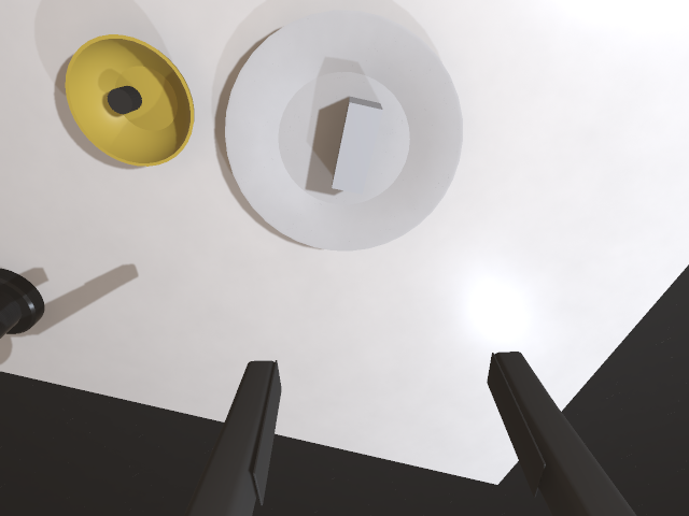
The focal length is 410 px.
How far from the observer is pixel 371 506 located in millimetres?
2096

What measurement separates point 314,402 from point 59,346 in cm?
36.0

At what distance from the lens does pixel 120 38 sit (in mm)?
349

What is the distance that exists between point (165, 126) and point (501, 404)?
408mm

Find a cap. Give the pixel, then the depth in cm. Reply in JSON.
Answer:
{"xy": [124, 99], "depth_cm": 38.5}

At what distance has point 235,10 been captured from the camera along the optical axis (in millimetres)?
371

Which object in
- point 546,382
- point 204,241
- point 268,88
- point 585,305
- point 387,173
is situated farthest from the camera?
point 546,382

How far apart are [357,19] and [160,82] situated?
195 mm

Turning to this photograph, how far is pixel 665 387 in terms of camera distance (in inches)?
66.08

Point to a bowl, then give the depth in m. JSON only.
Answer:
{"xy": [144, 125], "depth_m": 0.417}

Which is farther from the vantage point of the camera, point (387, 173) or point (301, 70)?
point (387, 173)

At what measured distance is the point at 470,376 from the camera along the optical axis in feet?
1.925

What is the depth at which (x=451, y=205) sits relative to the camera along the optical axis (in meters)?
0.461

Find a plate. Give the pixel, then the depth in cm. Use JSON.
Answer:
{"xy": [307, 123], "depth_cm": 41.5}

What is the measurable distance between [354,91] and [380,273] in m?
0.211

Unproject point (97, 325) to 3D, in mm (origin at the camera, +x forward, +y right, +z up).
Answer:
(546, -326, -89)

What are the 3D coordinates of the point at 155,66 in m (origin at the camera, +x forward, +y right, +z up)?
(0.387, -0.176, 0.180)

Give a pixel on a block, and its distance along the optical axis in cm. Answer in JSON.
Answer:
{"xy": [356, 144], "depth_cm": 38.7}

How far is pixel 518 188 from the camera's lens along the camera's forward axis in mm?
451

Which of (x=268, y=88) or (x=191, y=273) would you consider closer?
(x=268, y=88)

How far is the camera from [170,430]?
5.987ft
